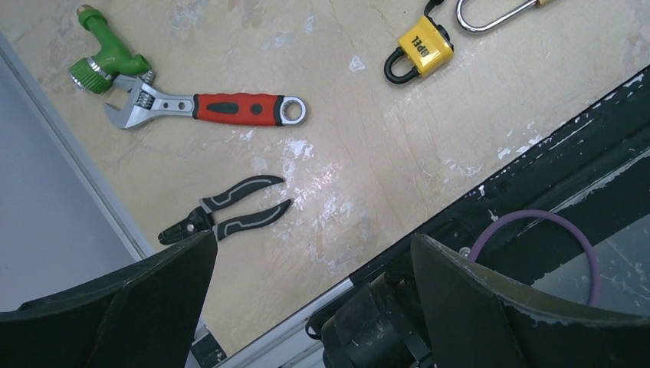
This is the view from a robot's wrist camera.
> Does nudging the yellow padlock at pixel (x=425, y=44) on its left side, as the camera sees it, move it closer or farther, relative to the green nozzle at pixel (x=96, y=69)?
farther
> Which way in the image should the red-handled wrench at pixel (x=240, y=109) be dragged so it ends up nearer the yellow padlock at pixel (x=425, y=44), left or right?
right
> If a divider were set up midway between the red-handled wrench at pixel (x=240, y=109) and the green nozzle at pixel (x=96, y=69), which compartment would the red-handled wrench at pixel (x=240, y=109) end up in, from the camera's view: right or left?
right
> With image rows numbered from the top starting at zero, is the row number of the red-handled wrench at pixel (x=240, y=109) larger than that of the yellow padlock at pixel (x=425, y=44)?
yes
